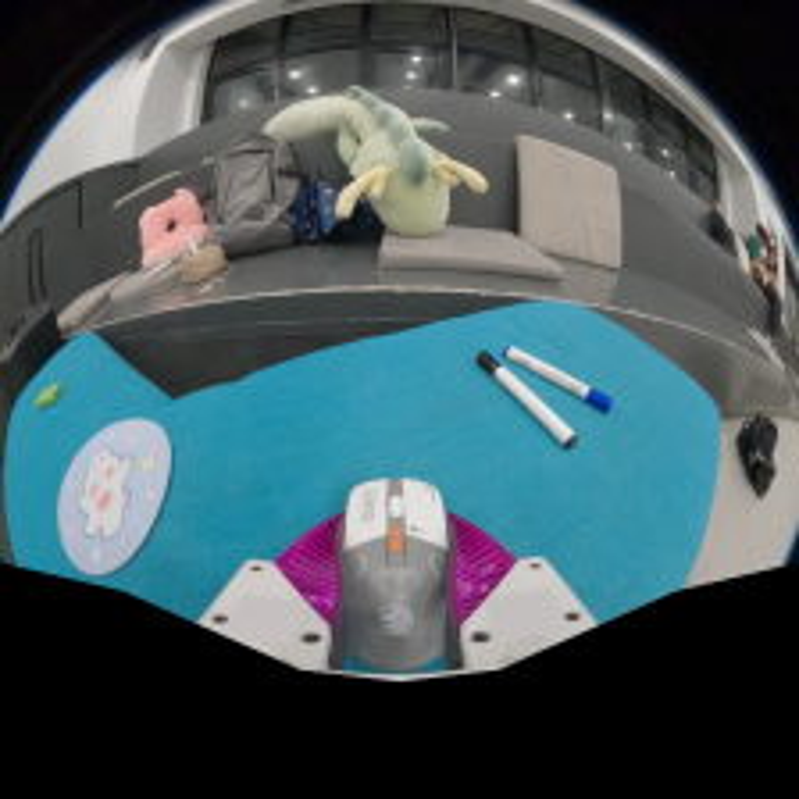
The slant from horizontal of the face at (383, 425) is 0 degrees.
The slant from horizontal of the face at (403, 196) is 76 degrees.
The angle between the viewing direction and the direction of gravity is 50 degrees.
